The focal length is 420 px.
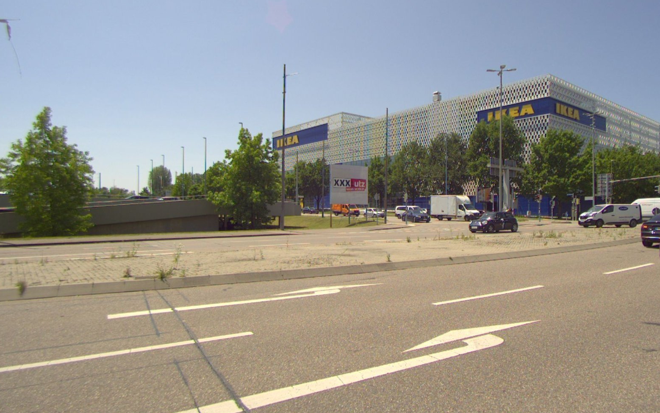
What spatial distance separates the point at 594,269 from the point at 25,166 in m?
28.8

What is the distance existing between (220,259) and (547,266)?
847 cm

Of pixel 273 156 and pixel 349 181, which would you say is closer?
pixel 273 156

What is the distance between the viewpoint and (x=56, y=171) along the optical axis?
1019 inches

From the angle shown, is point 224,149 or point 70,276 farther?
point 224,149

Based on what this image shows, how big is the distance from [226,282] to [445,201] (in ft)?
156

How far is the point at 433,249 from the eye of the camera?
13.1 meters

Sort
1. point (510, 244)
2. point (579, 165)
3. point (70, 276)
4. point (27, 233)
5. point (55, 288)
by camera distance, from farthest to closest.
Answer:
point (579, 165) → point (27, 233) → point (510, 244) → point (70, 276) → point (55, 288)

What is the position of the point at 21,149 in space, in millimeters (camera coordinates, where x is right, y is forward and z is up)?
(-18217, 25728, 3262)

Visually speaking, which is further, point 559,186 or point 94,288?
point 559,186

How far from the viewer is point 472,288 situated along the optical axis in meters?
7.74

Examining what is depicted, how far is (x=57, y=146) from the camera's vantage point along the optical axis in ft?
89.2

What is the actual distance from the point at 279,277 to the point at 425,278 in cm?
311

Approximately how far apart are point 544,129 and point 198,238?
2673 inches

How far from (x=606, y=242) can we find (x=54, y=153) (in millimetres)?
30956

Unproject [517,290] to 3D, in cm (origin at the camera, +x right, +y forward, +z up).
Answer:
(344, 748, -148)

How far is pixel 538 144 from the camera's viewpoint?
73278 millimetres

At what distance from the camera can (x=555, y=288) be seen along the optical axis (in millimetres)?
7579

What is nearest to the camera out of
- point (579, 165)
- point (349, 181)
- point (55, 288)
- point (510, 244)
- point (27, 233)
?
point (55, 288)

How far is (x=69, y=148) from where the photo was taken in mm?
27786

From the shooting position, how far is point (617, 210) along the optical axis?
34.2 metres

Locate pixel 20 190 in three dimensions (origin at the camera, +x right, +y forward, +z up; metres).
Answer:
(-18.97, 26.73, 0.97)

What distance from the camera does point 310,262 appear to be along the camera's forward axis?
10.4m
